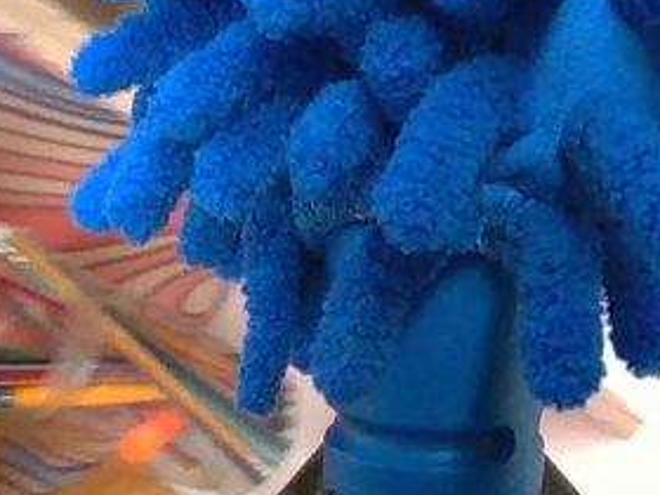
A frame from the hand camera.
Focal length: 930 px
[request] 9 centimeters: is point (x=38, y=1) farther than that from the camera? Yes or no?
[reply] Yes.
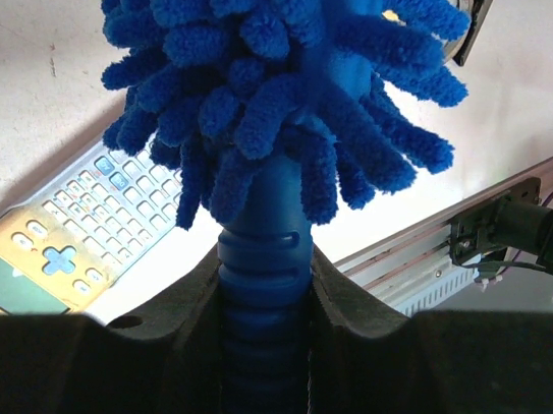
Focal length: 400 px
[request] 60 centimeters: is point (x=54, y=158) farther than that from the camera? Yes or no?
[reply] No.
